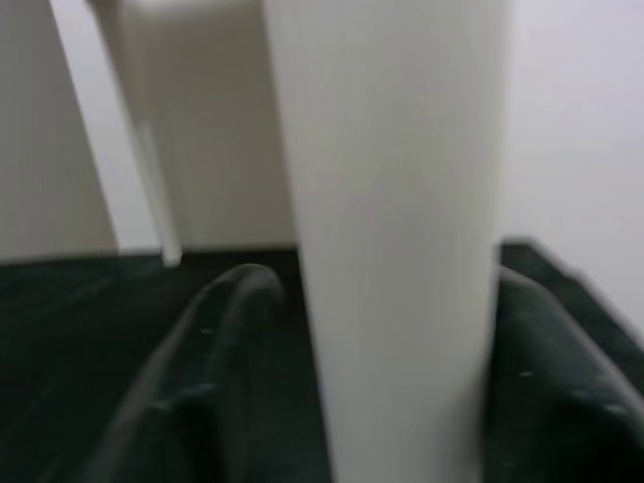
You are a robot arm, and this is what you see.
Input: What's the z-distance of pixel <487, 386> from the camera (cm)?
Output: 6.1
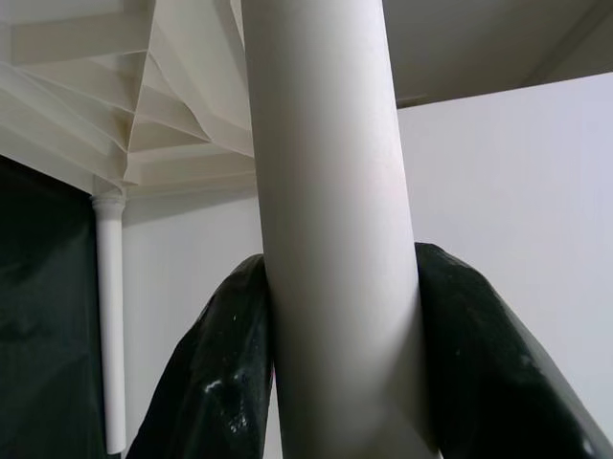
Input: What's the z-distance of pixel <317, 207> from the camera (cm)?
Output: 7.2
